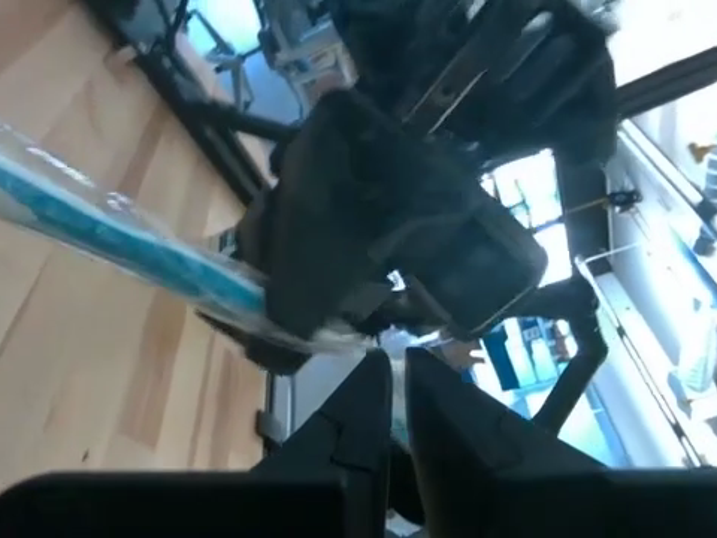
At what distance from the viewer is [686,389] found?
4153 mm

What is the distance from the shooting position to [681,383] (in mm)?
4208

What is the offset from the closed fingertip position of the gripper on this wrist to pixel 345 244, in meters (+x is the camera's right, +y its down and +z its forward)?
(-0.014, -0.027, 0.034)

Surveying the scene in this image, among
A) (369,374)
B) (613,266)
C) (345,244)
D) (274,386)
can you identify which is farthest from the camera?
(613,266)

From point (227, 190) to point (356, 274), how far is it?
0.513 metres

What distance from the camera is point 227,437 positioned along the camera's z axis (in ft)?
1.439

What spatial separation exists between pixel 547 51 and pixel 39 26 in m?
0.419

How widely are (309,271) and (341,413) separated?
72mm

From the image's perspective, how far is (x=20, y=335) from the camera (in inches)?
11.07

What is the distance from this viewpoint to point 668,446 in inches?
163.91

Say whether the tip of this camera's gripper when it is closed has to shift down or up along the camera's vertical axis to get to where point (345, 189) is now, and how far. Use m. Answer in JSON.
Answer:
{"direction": "up", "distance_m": 0.045}

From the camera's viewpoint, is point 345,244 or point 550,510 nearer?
point 550,510

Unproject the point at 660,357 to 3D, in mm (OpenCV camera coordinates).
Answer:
(2764, 812, 4388)

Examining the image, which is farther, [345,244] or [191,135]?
[191,135]

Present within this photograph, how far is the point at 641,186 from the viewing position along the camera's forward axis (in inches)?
164.04

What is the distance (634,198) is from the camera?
14.093 feet

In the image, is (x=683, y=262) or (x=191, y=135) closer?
(x=191, y=135)

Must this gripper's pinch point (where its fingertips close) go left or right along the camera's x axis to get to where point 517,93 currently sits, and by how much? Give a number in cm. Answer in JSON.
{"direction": "right", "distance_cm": 4.2}

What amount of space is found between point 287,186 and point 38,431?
0.235 meters

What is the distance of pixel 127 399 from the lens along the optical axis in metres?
0.342

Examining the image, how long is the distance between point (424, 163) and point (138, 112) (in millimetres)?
432

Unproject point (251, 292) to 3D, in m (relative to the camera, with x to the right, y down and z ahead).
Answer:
(-0.031, 0.007, 0.142)

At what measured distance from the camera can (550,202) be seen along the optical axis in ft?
15.116

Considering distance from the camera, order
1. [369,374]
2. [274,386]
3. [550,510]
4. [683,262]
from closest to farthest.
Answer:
[550,510] → [369,374] → [274,386] → [683,262]

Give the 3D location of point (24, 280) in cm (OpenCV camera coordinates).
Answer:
(-20.7, 0.7, 29.6)

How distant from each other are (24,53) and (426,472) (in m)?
0.432

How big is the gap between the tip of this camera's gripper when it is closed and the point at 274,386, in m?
0.472
